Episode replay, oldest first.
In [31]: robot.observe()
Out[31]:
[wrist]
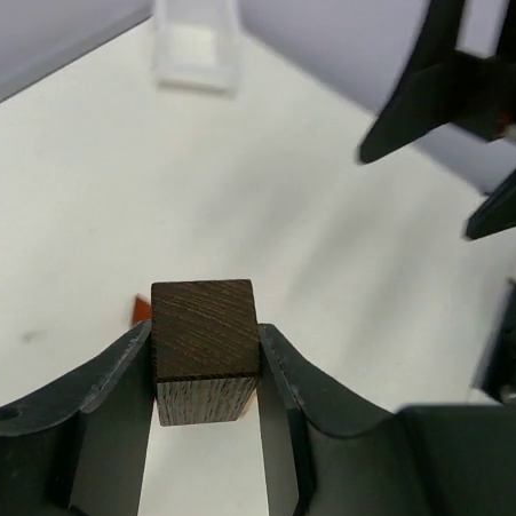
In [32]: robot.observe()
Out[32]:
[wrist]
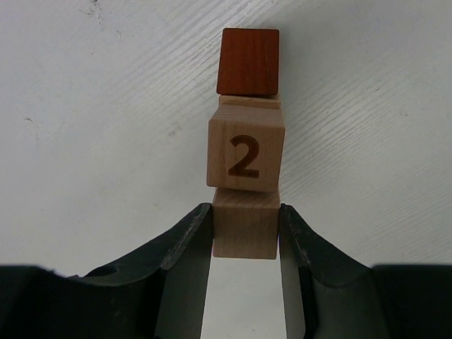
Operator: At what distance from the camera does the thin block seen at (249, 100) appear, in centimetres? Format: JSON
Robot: {"estimate_cm": 15.0}
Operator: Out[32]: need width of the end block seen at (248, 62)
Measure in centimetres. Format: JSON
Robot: {"estimate_cm": 2.9}
